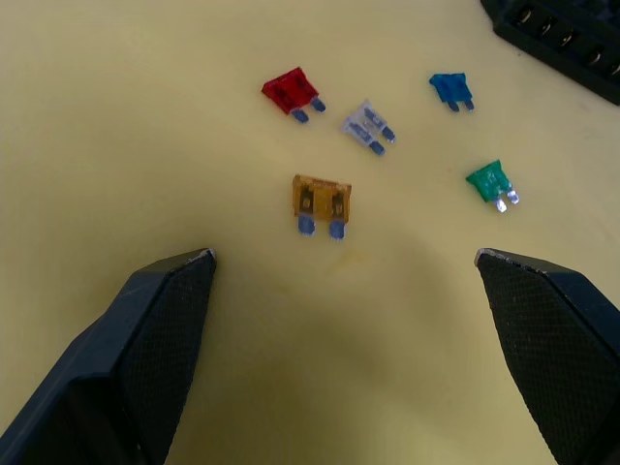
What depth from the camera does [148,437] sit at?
6.4 cm

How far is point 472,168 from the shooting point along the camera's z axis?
0.16 m

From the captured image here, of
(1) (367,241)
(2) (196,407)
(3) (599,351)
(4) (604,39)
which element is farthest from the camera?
(4) (604,39)

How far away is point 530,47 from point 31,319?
262 millimetres

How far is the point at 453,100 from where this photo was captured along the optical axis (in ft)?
0.55

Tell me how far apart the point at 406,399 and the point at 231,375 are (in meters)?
0.05

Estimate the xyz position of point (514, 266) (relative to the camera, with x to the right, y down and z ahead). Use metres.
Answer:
(0.046, 0.008, 0.085)

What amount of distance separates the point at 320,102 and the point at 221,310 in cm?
8.2

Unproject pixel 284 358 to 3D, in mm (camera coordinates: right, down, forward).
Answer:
(-6, 33, 99)

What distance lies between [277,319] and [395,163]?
0.07 m

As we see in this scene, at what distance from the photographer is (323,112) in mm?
139

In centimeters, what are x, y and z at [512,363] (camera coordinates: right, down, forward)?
(4.6, 2.9, 8.4)

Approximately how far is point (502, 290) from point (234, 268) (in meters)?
0.07

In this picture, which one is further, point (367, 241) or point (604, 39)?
point (604, 39)

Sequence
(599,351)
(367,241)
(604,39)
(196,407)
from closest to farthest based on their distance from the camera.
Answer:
1. (599,351)
2. (196,407)
3. (367,241)
4. (604,39)

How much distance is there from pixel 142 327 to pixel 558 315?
73mm

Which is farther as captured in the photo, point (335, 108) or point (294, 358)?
point (335, 108)

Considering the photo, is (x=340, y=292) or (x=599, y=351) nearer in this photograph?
(x=599, y=351)

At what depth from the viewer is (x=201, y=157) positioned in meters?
0.12

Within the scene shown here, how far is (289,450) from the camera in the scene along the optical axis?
0.09 metres

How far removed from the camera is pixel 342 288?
113 millimetres

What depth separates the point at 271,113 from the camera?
5.14 inches

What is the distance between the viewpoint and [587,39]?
0.680ft
